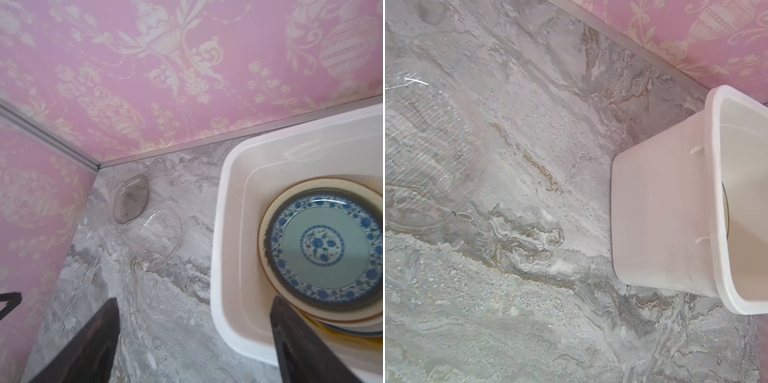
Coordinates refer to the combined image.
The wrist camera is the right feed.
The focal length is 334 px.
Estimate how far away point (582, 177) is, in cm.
46.4
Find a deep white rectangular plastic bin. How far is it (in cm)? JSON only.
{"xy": [660, 218], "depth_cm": 40.4}
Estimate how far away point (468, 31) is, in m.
0.390
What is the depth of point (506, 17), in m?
0.424
